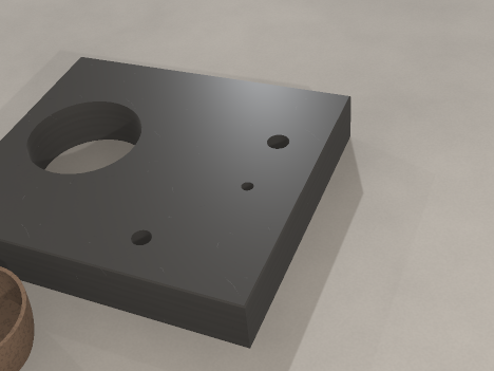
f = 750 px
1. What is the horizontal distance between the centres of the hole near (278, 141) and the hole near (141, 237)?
6.1 centimeters.
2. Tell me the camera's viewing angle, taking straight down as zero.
49 degrees.
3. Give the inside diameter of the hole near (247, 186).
0.4 centimeters.
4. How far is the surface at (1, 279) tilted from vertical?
2 degrees.
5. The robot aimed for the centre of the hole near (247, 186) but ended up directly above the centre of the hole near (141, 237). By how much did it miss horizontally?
3.9 centimeters.
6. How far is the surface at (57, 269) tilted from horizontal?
90 degrees.
